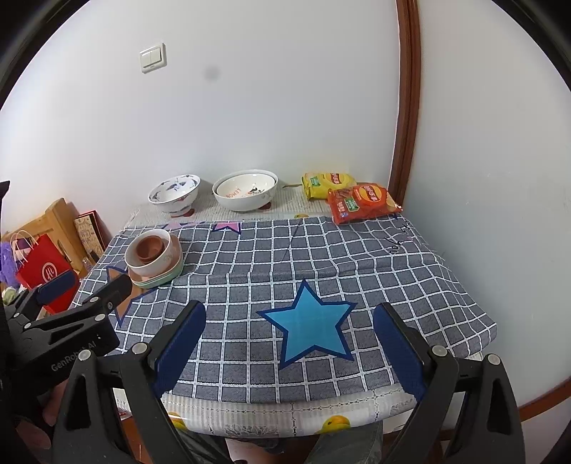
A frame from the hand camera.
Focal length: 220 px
Measure the straight-line distance from the white bowl @ x=246, y=189 to the desk @ x=357, y=256. In cm, please.
about 38.2 cm
What's the range from the camera to the desk @ x=357, y=256, in cm?
about 42.3 cm
Given the white bowl @ x=246, y=189 and the point at x=450, y=179, return the one farther from the camera.
the white bowl @ x=246, y=189
Which of the point at x=313, y=414 and the point at x=231, y=58 is at the greater distance from the camera?
the point at x=231, y=58
Camera distance of the point at x=328, y=150, in cm?
about 62.5 cm
What is the direct line distance between the point at x=313, y=414 and the point at x=450, y=179, in cm?
about 58.0 cm
More than 30 cm between the camera and the point at x=161, y=161? Write 1 for yes and 0 for no.
1
How much distance separates the camera from the point at x=226, y=236, in cm?
about 48.7 cm
